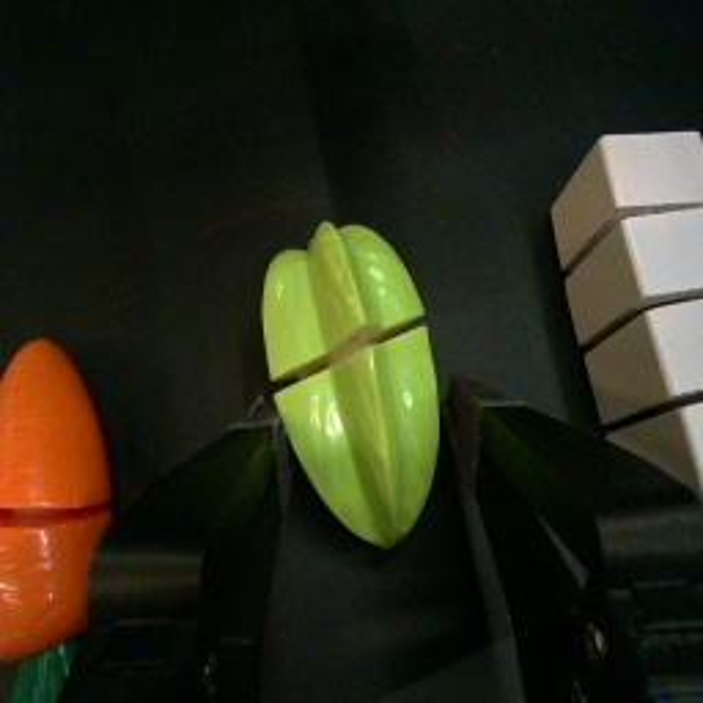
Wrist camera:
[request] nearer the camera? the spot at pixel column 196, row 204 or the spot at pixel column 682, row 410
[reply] The spot at pixel column 682, row 410 is nearer the lens.
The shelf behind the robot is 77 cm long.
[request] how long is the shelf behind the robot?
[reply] The shelf behind the robot is 77 cm long.
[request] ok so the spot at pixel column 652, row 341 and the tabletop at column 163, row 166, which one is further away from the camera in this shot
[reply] That's the tabletop at column 163, row 166.
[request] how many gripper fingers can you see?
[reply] Two
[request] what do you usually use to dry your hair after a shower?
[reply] A towel
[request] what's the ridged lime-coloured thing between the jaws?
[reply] A toy starfruit
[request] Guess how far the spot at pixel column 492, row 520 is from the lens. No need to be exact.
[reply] I'd say 12 cm.
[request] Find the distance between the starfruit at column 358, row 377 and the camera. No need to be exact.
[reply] About 11 cm from the camera.
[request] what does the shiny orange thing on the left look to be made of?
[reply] Plastic
